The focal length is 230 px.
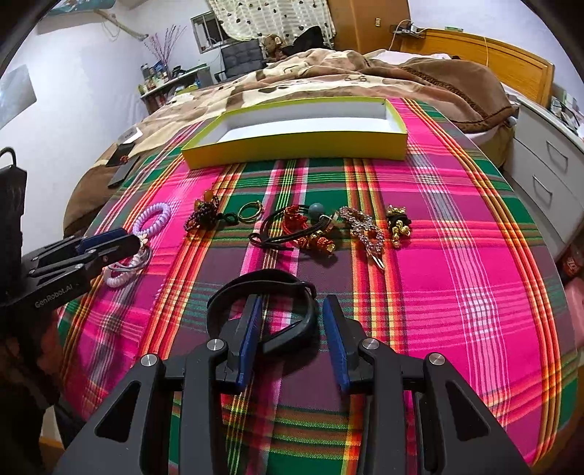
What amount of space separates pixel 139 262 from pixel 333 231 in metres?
0.18

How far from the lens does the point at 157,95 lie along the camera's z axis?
1.79 metres

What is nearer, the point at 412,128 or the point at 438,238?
the point at 438,238

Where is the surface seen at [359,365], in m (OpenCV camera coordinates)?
(0.025, 0.044, 0.072)

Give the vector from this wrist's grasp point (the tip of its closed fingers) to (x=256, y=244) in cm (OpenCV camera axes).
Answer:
(-2.7, -3.7, 4.1)

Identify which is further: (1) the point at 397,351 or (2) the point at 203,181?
(2) the point at 203,181

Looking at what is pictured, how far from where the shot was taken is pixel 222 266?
0.16 meters

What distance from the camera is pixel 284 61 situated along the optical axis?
110.6 centimetres

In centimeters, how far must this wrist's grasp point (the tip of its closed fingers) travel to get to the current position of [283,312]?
0.7

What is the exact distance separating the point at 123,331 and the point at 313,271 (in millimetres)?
161

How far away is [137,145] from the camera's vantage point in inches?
26.34

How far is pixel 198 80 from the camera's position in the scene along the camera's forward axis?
1.75 meters

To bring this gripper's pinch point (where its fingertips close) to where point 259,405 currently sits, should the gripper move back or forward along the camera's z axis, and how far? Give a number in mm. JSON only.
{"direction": "back", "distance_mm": 33}

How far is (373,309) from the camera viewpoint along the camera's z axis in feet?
0.40

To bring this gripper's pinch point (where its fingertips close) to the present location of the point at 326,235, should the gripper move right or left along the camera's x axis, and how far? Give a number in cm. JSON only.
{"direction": "right", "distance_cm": 2.6}

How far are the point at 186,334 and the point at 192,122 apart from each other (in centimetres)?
79.4

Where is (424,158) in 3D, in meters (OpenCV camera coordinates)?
(0.153, -0.098, 0.209)

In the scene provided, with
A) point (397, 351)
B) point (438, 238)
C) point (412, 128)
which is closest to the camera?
point (397, 351)

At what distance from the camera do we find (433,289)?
0.393ft

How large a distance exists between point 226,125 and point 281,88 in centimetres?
53.3

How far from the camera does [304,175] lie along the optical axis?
8.57 inches

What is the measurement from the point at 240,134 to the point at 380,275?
0.32 meters

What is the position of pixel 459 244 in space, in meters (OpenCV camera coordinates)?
(0.128, 0.000, 0.135)

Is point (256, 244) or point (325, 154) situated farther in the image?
point (325, 154)

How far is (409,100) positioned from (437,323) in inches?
18.35

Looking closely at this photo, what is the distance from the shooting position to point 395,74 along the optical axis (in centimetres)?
71.3

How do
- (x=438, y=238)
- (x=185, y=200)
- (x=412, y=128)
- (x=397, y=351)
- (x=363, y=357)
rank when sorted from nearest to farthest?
(x=363, y=357), (x=397, y=351), (x=438, y=238), (x=185, y=200), (x=412, y=128)
